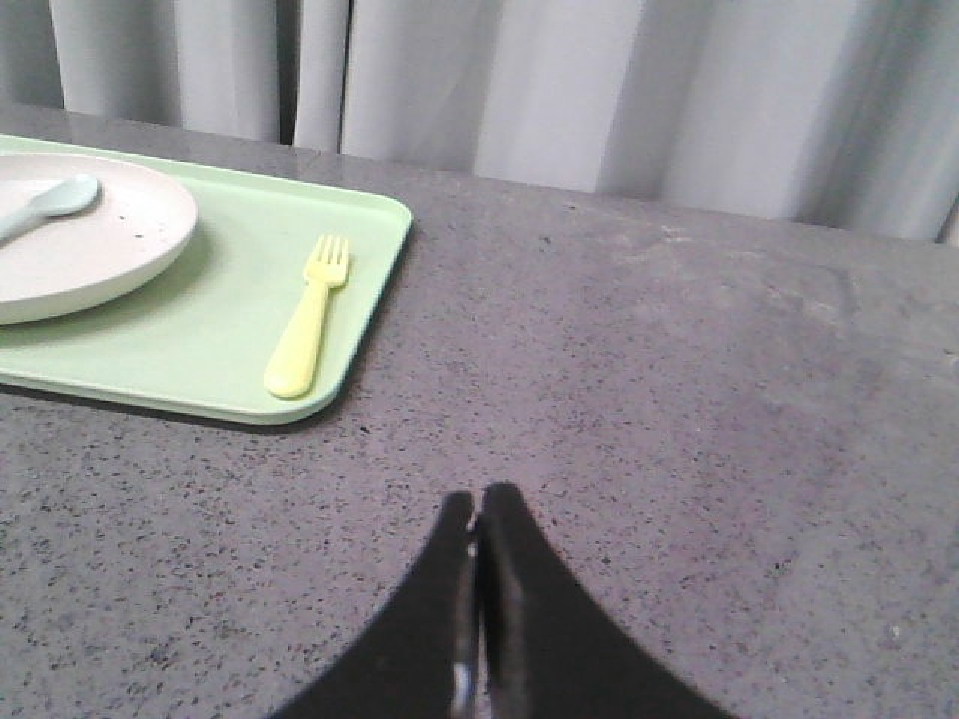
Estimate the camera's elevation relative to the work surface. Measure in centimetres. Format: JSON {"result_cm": 23.0}
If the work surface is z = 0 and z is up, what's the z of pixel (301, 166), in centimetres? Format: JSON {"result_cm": 0.0}
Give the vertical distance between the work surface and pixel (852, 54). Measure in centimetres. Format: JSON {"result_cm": 13.7}
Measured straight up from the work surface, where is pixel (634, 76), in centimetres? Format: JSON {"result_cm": 9.8}
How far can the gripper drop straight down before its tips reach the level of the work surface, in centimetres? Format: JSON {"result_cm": 14.1}
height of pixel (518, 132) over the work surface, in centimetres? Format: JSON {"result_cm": 3.6}
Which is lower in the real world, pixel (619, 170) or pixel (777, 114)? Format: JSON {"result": "pixel (619, 170)"}
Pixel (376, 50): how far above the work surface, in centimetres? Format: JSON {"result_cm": 8.8}
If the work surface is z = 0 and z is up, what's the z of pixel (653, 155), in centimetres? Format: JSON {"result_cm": 3.3}
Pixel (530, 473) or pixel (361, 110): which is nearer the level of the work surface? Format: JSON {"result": "pixel (530, 473)"}
